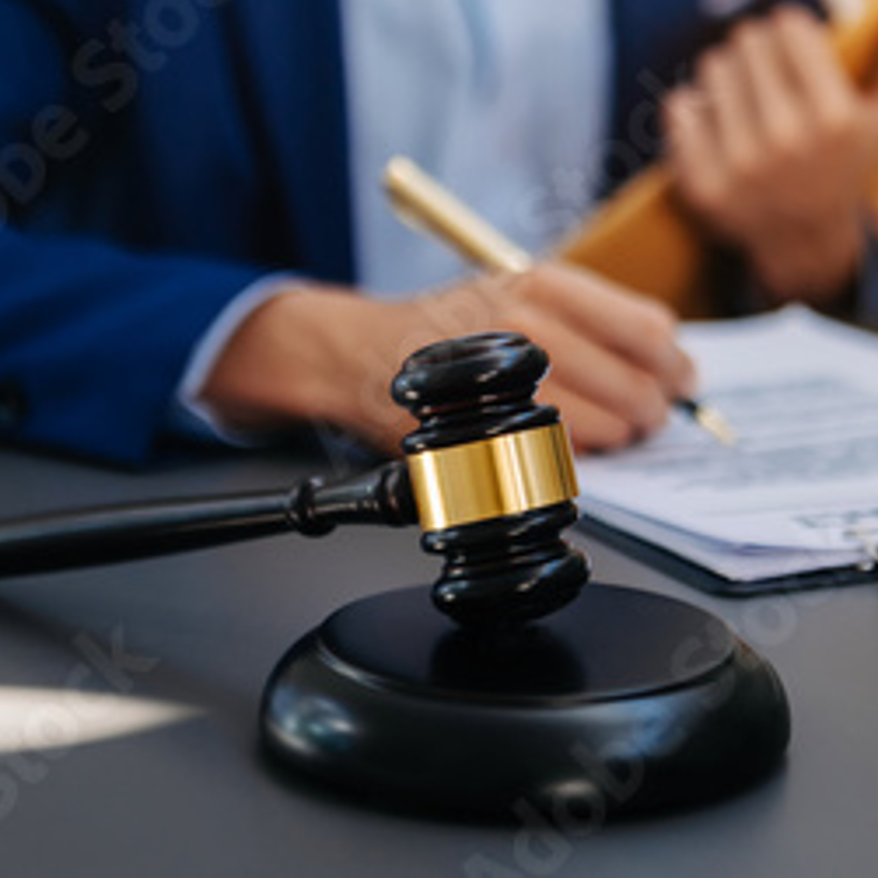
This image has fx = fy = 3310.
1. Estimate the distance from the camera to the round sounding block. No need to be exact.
77 cm.
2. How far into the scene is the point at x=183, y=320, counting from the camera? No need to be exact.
109 cm.
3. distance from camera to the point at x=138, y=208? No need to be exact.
139 cm.
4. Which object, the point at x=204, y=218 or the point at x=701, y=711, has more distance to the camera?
The point at x=204, y=218.
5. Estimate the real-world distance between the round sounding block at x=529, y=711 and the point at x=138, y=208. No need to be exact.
65 cm.
